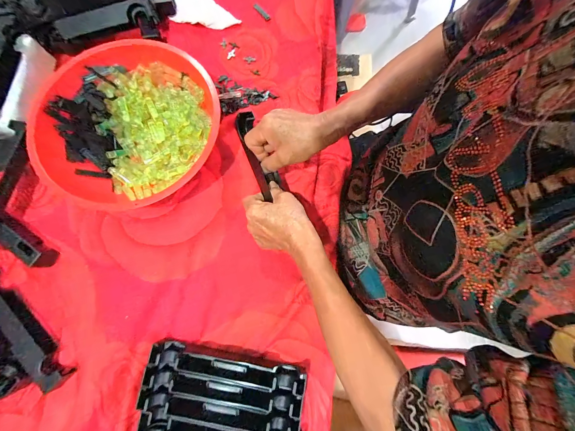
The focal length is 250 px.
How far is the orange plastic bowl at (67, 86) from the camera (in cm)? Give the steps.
Edge pixels: (27, 125), (219, 125)
Actual span ~ 28.0 cm
Span in the image = 219 - 27 = 192 px
Depth = focal length * actual span / span in the image = 250 * 28.0 / 192 = 36.5 cm
